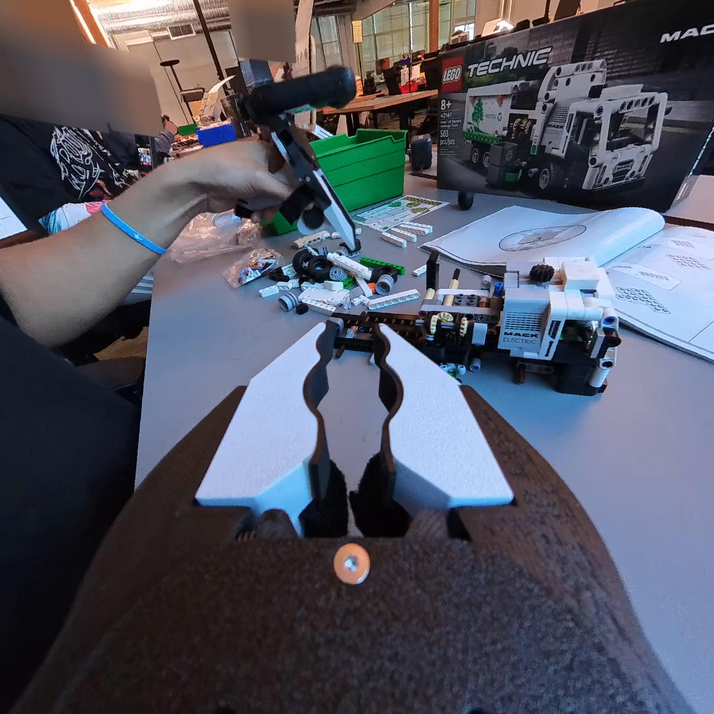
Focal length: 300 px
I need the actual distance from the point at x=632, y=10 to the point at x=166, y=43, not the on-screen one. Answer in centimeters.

I get 747.5 centimeters.

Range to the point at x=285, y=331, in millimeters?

Roughly 313 millimeters.

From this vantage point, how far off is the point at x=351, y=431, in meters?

Approximately 0.209 meters.

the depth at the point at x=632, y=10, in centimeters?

Somewhere near 30.6 centimeters.

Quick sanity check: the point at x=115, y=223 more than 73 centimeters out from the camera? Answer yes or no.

No.

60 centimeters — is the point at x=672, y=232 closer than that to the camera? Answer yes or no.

Yes.

